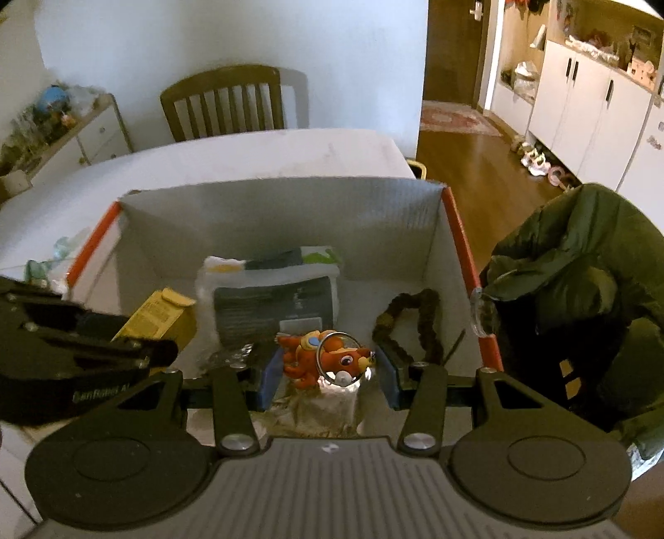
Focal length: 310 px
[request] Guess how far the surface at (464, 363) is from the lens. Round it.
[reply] Its depth is about 0.16 metres.
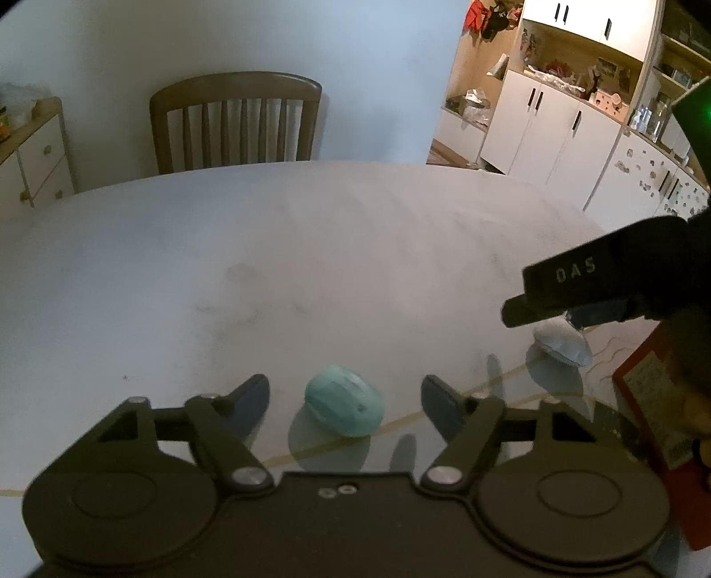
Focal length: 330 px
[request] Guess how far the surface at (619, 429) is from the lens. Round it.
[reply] Its depth is about 0.17 metres.
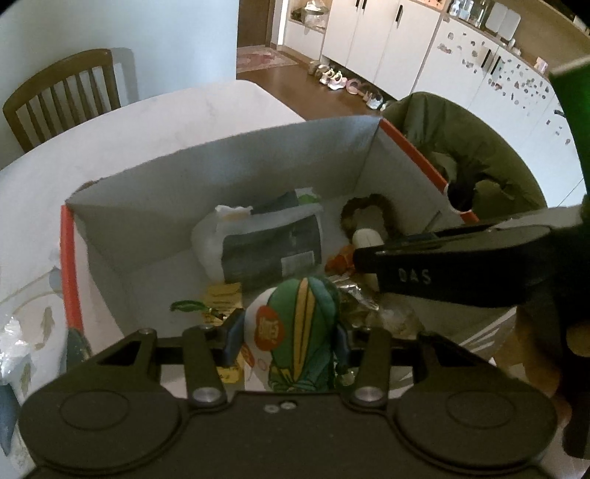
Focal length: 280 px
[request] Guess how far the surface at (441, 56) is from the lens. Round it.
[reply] Its depth is about 1.19 metres.
